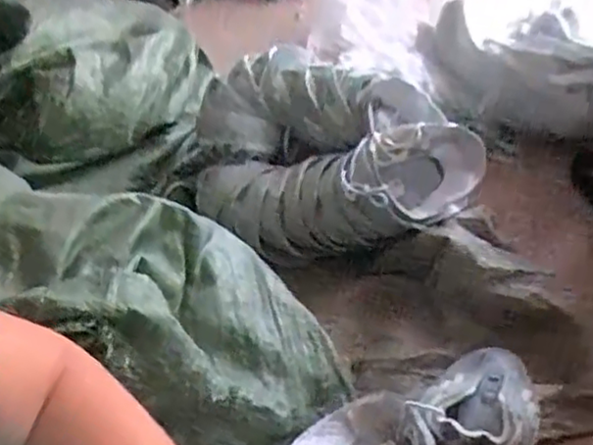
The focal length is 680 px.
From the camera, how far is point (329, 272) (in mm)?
1126

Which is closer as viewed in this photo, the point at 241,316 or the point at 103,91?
the point at 241,316

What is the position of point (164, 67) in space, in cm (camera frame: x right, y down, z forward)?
(-25.7, -30.2, 134.2)

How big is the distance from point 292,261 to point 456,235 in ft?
0.900

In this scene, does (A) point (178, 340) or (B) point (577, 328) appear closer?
(A) point (178, 340)

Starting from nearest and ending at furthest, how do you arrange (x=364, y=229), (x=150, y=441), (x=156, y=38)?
1. (x=150, y=441)
2. (x=364, y=229)
3. (x=156, y=38)

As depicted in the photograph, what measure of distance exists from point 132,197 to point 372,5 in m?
1.123

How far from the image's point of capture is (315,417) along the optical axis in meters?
0.879

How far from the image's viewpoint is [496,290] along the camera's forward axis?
103.3 cm

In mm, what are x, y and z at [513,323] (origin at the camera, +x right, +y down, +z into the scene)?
(329, 154, 1024)

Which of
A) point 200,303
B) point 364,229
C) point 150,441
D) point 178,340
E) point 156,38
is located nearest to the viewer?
point 150,441

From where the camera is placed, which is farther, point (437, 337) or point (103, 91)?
point (103, 91)

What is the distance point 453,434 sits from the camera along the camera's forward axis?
86.3 cm

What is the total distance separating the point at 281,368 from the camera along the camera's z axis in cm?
88.5

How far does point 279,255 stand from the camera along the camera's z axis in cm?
115.4

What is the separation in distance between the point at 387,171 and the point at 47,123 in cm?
58.5

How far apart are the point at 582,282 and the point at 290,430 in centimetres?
64.9

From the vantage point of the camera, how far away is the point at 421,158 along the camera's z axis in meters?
1.106

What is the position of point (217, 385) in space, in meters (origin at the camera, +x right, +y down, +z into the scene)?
(-0.095, 0.196, 0.815)

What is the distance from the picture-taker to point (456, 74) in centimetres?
148.9

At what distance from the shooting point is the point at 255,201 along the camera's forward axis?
115.5 centimetres

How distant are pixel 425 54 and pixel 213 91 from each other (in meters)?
0.613

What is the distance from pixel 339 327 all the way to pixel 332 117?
342 mm
